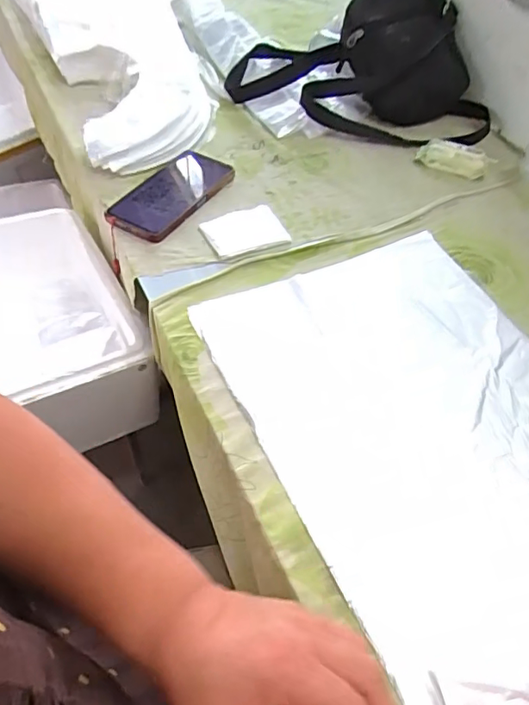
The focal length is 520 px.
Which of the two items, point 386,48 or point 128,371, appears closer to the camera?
point 128,371

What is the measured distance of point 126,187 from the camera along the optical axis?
0.68 m

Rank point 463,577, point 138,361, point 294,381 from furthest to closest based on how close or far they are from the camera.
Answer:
1. point 138,361
2. point 294,381
3. point 463,577

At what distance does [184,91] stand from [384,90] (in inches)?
10.77

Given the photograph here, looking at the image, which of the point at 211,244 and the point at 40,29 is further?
the point at 40,29

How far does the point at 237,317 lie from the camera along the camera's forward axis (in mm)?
520

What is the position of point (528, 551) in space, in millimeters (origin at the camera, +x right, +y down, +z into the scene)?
(203, 153, 390)

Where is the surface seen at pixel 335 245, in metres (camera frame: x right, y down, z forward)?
(0.082, -0.122, 0.609)

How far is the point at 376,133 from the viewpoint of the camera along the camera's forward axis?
2.442 feet

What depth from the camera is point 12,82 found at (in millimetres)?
1560

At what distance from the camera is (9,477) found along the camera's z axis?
29.8 cm

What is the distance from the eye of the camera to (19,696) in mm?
189

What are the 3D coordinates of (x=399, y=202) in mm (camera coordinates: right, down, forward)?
(165, -181, 649)

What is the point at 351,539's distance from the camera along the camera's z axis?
1.327ft

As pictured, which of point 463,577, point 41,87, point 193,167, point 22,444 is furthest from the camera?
point 41,87

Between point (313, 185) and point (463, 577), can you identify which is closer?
point (463, 577)

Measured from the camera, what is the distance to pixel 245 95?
78.0 cm

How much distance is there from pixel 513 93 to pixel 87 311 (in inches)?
25.10

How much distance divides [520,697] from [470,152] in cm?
62.3

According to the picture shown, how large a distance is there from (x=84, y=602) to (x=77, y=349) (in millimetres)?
422

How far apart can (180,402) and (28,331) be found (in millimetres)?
304

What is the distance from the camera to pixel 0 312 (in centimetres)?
69.4

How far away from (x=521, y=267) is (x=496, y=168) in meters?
0.18
